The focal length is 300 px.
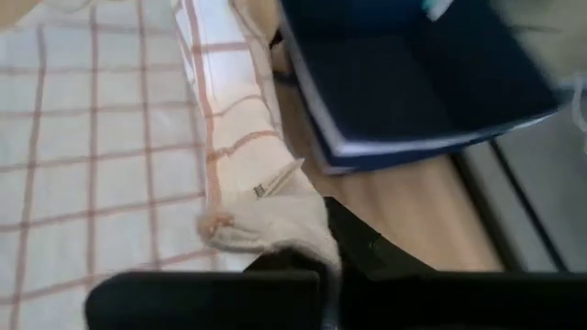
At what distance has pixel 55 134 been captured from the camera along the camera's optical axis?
0.324m

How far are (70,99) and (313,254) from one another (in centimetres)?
39.6

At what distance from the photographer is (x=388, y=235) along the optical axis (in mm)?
369

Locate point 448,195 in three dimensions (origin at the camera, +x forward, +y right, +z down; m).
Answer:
(0.418, 0.219, 0.043)

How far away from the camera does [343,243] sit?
0.075m

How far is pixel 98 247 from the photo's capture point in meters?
0.286

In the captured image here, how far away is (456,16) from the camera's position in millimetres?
429

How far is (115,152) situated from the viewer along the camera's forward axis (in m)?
0.329

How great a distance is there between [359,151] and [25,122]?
358mm

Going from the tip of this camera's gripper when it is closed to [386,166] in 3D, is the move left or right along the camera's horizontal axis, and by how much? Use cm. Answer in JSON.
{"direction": "right", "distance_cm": 11.3}

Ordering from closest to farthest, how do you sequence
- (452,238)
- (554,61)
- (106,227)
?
1. (106,227)
2. (452,238)
3. (554,61)

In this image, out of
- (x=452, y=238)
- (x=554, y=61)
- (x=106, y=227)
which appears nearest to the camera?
(x=106, y=227)

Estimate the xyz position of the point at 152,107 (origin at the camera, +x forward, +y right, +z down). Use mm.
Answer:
(362, -171, -70)

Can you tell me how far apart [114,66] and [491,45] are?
489 millimetres

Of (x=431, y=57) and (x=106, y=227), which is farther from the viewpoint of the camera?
(x=431, y=57)

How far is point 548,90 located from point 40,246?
55.2 centimetres

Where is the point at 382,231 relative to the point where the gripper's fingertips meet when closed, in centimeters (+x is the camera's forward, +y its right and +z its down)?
(26.0, 10.0, 6.4)

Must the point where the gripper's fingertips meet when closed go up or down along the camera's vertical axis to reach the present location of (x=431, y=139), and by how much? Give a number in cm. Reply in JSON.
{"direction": "up", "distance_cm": 4.2}

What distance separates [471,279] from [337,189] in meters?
0.347

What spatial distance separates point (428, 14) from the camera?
47.1cm

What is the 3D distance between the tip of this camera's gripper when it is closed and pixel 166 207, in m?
0.253

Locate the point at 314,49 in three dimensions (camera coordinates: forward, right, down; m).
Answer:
(0.469, 0.033, -0.183)

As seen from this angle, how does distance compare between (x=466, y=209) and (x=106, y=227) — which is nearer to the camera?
(x=106, y=227)

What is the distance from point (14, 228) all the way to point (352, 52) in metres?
0.480

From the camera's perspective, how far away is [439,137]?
11.13 inches

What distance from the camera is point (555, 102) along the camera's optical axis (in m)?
0.327

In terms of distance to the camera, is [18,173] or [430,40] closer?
[18,173]
